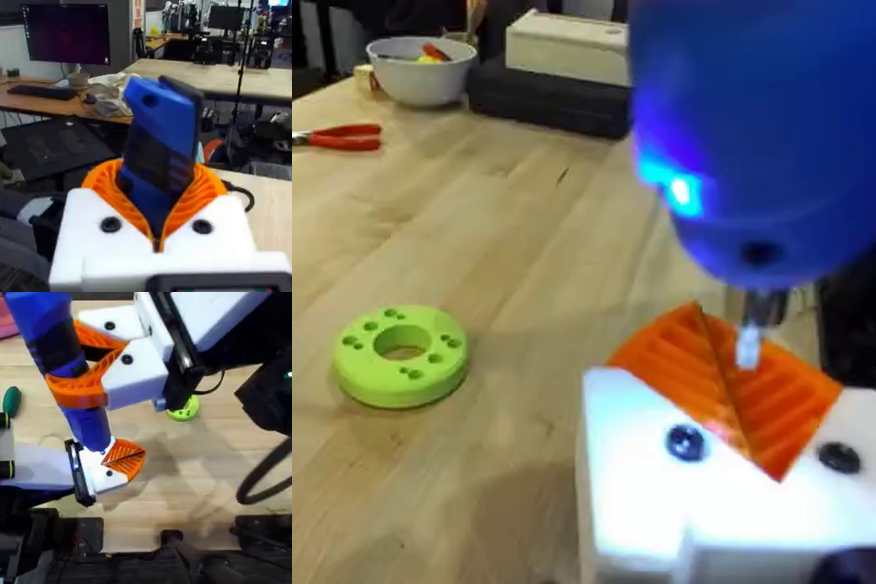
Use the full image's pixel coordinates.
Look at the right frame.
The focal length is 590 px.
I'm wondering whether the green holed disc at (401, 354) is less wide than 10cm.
yes

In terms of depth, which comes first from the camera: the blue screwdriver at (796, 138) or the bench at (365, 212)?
The blue screwdriver.

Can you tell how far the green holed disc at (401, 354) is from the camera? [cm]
41.1cm from the camera.

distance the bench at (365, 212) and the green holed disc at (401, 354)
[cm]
Around 22.9cm.

